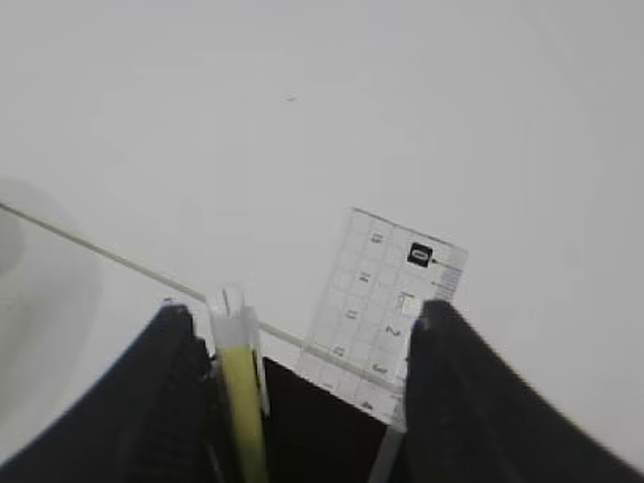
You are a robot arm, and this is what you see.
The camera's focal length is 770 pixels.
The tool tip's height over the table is 170 millimetres.
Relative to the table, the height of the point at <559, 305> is 0 millimetres.
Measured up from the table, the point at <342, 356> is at 111 millimetres.
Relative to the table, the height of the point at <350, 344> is 114 millimetres.
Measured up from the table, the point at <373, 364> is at 112 millimetres.
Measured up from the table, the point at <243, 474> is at 82 millimetres.
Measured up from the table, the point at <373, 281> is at 130 millimetres.
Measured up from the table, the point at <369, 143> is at 0 millimetres.
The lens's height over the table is 263 millimetres.
